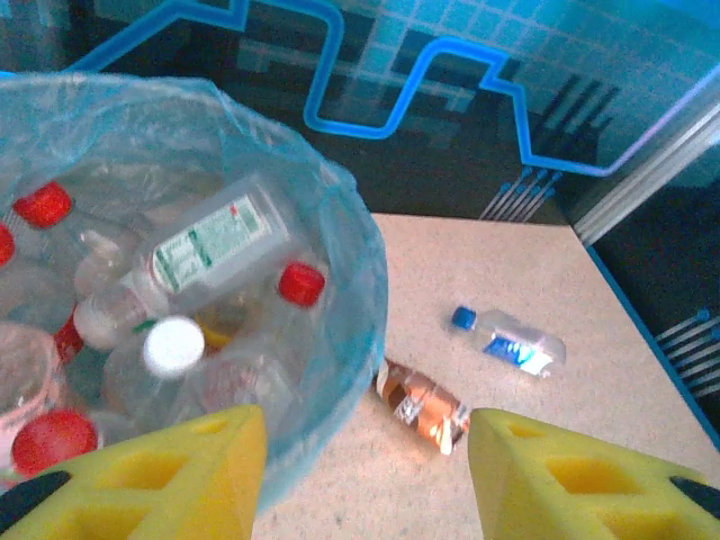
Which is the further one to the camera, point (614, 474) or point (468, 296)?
point (468, 296)

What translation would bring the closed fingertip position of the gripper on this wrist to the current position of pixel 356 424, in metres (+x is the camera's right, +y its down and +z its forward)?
(-0.006, 0.143, 0.406)

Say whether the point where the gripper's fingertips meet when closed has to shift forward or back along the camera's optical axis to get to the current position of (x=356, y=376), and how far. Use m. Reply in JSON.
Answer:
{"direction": "forward", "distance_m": 0.121}

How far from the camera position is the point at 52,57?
0.413 m

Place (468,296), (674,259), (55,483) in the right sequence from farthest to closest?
(674,259), (468,296), (55,483)

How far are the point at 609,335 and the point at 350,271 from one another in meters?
0.674

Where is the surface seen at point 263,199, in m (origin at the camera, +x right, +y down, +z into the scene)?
(-0.060, -0.043, 0.273)

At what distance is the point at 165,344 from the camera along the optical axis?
24.3 cm

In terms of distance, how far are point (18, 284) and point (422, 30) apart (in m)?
0.454

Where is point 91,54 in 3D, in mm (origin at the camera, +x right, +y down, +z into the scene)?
(-260, -208, 419)

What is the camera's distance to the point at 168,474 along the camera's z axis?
2.79 inches

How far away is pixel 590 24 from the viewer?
0.537 meters

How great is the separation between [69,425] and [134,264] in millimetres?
126

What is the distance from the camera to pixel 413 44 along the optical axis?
50.0 cm

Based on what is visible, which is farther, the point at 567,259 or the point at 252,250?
the point at 567,259

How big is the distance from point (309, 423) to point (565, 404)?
1.815 feet

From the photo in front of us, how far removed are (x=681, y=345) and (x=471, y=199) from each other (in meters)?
0.460

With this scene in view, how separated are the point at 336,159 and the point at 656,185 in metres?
0.614

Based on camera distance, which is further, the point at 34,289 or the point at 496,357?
the point at 496,357

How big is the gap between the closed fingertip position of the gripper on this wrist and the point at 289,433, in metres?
0.117

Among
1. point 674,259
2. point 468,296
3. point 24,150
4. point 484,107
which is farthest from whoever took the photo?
point 674,259

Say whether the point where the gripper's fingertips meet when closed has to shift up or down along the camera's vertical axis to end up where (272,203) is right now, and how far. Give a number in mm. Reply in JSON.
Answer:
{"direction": "up", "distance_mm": 76}

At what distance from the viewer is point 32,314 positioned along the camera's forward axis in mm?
271

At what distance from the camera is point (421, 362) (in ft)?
1.915

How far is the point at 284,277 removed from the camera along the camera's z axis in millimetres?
294

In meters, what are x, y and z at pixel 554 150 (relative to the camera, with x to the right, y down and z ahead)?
(0.319, -0.196, 0.715)

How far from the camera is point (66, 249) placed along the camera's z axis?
0.969ft
